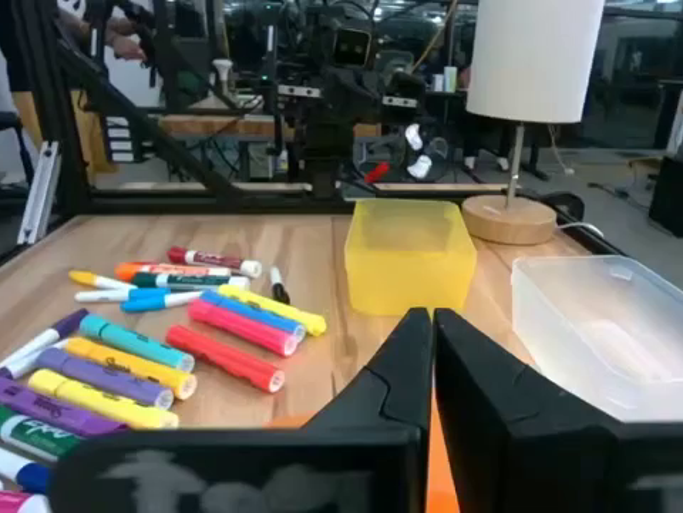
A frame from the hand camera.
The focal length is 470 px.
Q: Suppose you tipped the photo onto its side so its top edge faced right. Which of the long yellow marker at <315, 321> or the blue cap at <33, 478> would sit nearer the left edge?
A: the blue cap
Q: Approaching the long yellow marker at <315, 321> to sweep it apart from the pale purple marker at <106, 378>: come at it from the left or right, in camera terms?
A: left
Q: With depth measured from the camera, does `depth(the long yellow marker at <315, 321>) < depth(the blue cap at <33, 478>)` hold?
A: no
Q: Suppose the long yellow marker at <315, 321> were placed in the blue cap at <33, 478>'s spot. Would it appear larger in the camera image than it does now?
A: yes
Q: If a gradient fades the image to black at its top edge, which of the blue cap at <33, 478> or the pale purple marker at <106, 378> would be dimmed more?
A: the pale purple marker
